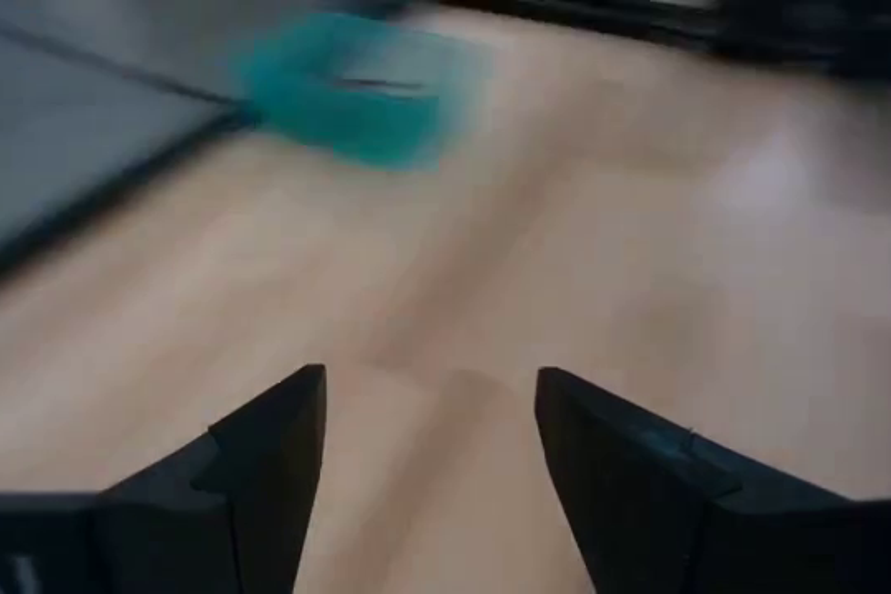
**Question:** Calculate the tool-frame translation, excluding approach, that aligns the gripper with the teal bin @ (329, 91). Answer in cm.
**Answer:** left 5.8 cm; up 6.8 cm

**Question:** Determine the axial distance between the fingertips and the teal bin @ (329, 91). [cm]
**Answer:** 34.3 cm

